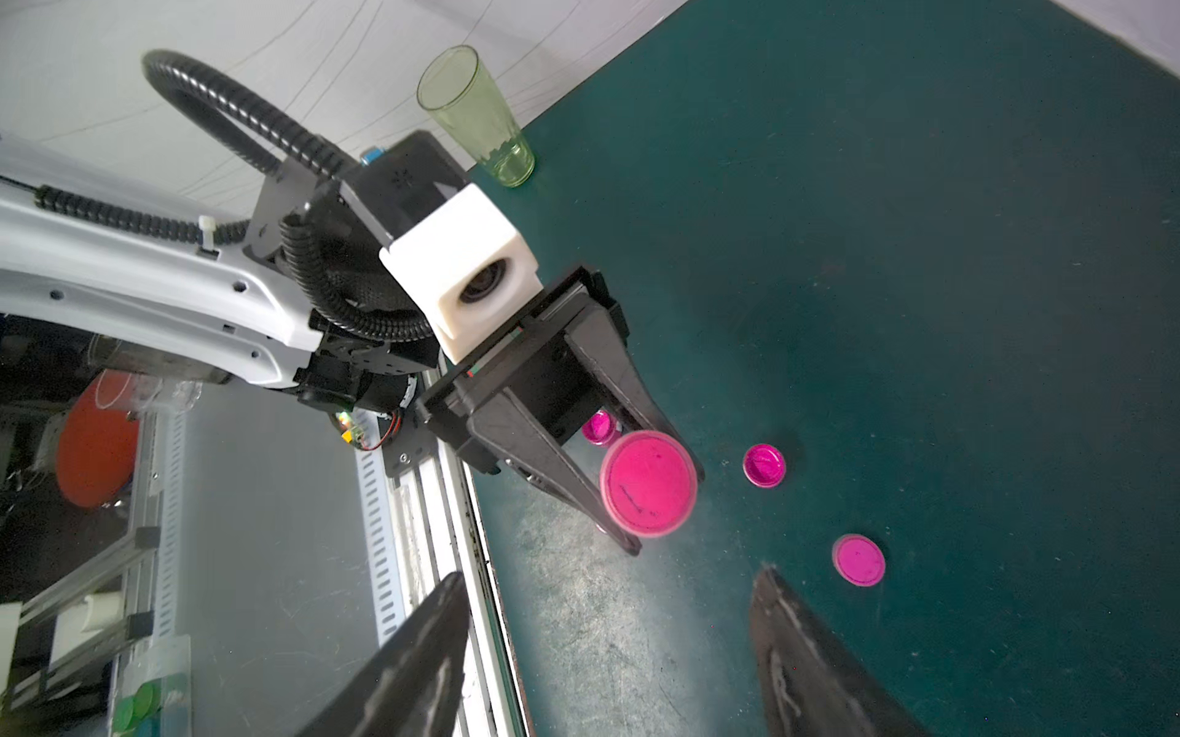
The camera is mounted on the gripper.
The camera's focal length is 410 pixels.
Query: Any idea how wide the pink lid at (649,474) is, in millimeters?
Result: around 33 mm
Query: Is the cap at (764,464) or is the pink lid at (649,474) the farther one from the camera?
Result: the cap
